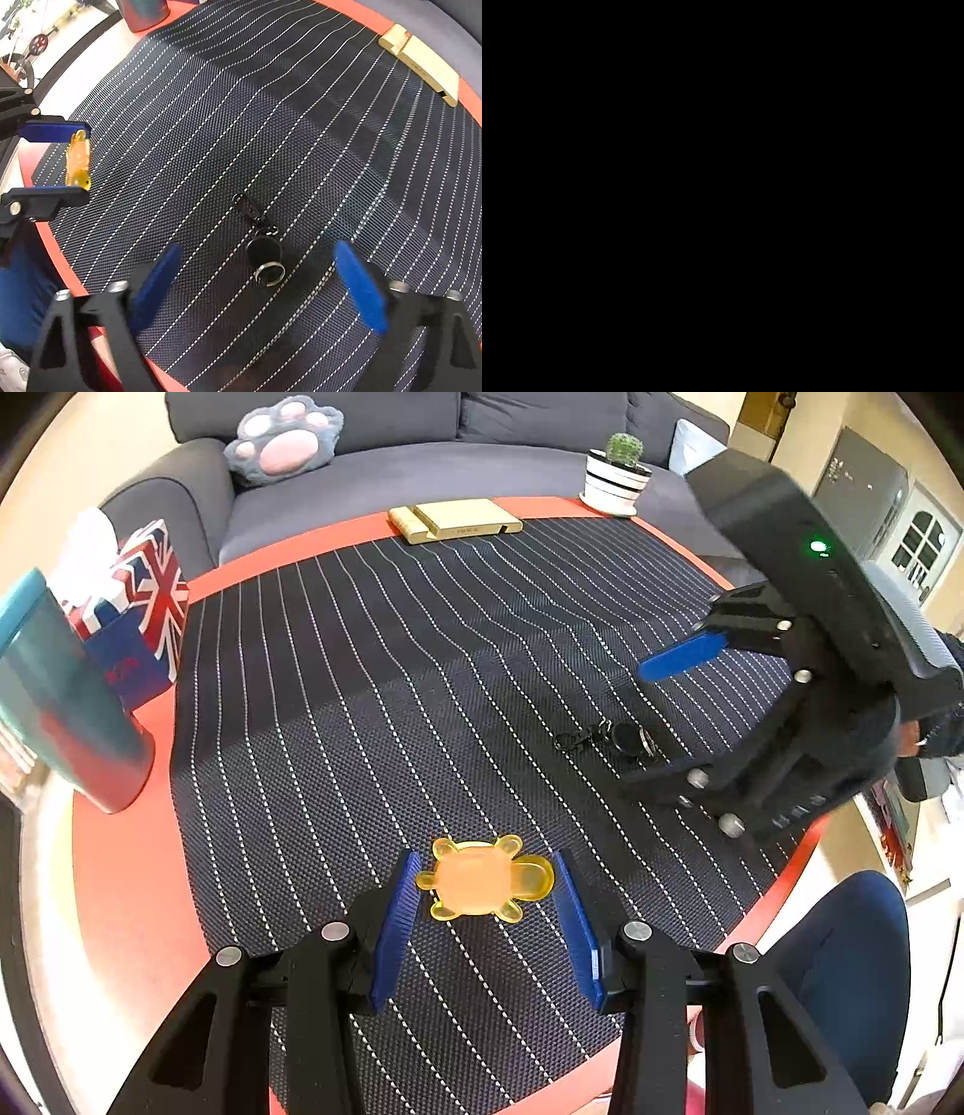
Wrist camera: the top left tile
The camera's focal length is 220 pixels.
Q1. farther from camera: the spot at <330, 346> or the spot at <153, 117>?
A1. the spot at <153, 117>

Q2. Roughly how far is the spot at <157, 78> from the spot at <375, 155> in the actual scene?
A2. ~8.3in

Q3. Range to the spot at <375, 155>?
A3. ~5.7in

